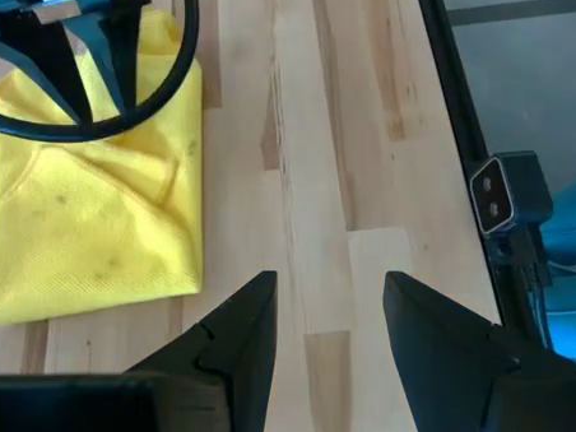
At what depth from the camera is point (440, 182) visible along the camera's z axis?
30.9cm

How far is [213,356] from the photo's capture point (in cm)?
6.3

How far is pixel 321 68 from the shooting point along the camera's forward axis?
0.354 m

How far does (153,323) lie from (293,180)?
0.479ft

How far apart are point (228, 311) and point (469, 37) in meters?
1.505

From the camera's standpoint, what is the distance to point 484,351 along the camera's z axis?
6.3cm

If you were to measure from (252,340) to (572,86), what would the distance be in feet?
4.949

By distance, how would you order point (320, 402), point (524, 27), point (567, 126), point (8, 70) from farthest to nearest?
point (524, 27)
point (567, 126)
point (8, 70)
point (320, 402)

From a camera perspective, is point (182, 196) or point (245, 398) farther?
point (182, 196)

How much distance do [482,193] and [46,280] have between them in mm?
306

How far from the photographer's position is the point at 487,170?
0.269m

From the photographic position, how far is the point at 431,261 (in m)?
0.290

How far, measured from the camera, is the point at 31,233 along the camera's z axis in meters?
0.301

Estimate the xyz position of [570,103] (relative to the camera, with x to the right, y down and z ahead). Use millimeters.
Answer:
(848, -337, 1205)

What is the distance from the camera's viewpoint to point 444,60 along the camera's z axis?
345 mm

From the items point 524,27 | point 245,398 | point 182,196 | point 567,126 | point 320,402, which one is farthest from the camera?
point 524,27

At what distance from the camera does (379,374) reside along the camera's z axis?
269 millimetres

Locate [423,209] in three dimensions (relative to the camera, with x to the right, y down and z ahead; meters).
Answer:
(0.101, -0.005, 0.303)

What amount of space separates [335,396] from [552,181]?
1132mm

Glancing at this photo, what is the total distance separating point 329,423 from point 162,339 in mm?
126

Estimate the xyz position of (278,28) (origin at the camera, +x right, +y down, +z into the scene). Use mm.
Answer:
(-8, -168, 372)

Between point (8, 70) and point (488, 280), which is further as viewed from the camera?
point (8, 70)

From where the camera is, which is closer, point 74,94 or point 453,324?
point 453,324
